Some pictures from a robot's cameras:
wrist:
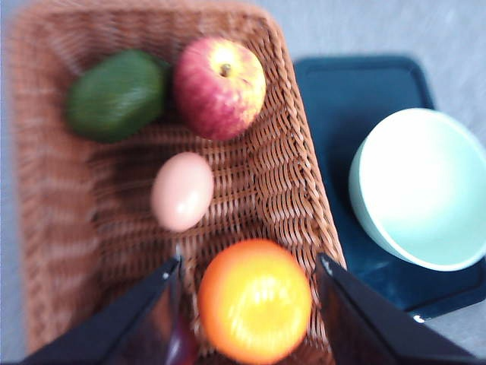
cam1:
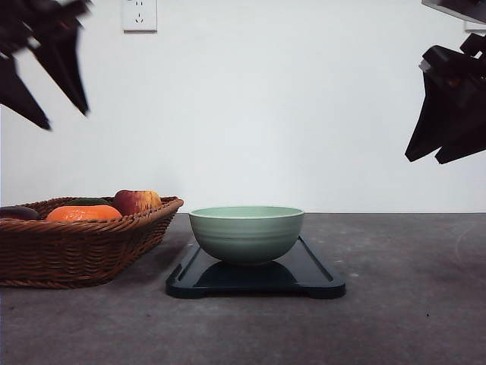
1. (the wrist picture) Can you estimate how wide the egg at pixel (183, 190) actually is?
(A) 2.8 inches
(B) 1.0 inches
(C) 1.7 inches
C
